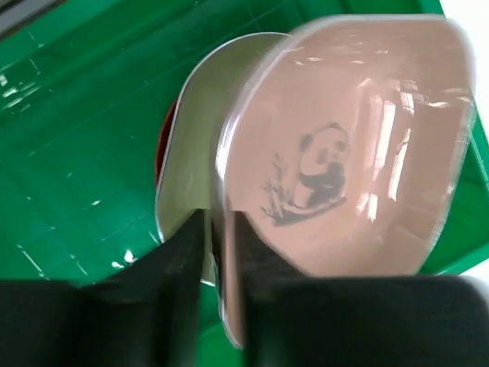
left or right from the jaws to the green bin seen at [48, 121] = left
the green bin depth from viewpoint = 23cm
